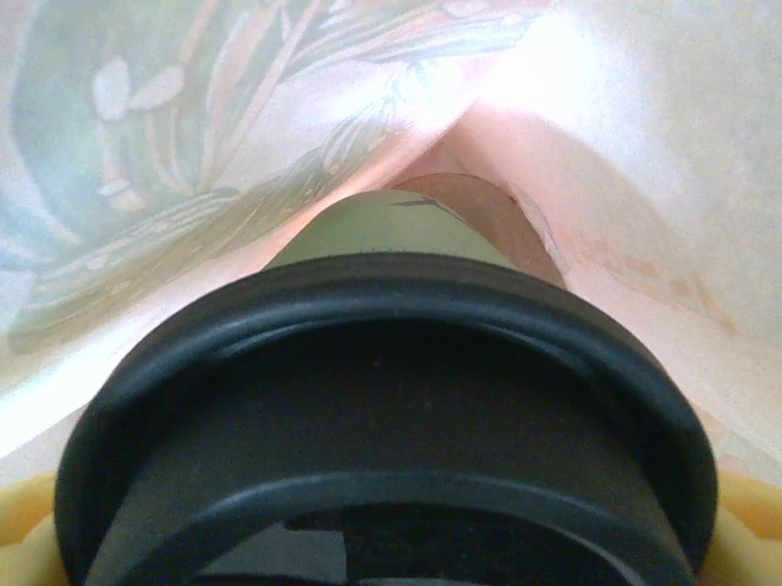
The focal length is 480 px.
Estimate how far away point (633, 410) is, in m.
0.064
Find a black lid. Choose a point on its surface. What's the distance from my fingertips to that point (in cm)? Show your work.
Where the fingertips would meet: pixel (397, 468), depth ≈ 9.3 cm
Black lid: pixel (379, 403), depth ≈ 5.1 cm
Forward = object depth - fingertip depth = 5.1 - 9.3 = -4.2 cm
Right of the fingertips ≈ -0.2 cm
Down from the fingertips ≈ -2.3 cm
Distance = √(forward² + right² + down²) = √((-4.2)² + (-0.2)² + (-2.3)²) = 4.8 cm
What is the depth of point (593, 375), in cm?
6.3
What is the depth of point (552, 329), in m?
0.057
